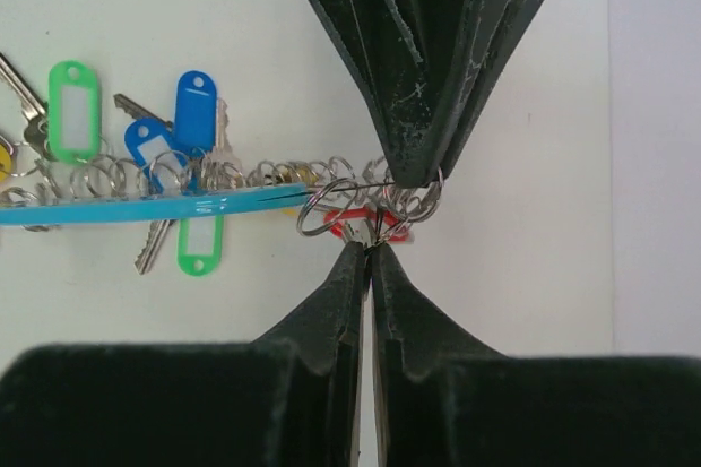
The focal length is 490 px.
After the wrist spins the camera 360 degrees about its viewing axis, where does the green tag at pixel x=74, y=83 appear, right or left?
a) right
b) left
b
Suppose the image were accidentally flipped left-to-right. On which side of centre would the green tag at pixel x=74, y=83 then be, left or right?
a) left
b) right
b
